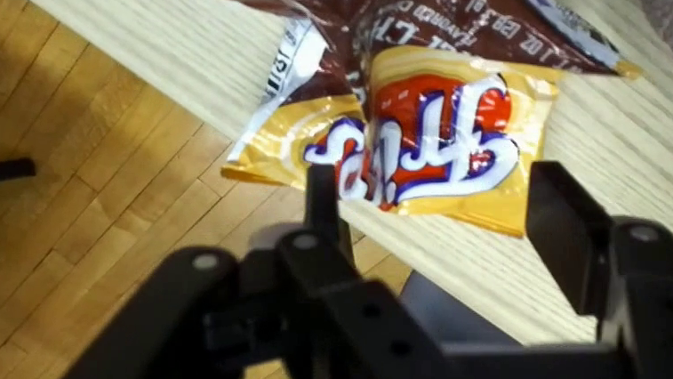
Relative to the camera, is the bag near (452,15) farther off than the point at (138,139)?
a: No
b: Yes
a: No
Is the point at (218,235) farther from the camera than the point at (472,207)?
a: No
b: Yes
b: Yes
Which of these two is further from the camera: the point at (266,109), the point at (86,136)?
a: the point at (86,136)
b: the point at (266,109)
a: the point at (86,136)
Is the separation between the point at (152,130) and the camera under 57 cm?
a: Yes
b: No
b: No
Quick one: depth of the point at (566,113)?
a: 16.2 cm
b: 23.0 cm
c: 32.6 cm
b: 23.0 cm
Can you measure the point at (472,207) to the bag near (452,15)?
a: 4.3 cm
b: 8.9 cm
b: 8.9 cm
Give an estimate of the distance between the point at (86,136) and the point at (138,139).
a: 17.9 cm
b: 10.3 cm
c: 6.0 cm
b: 10.3 cm
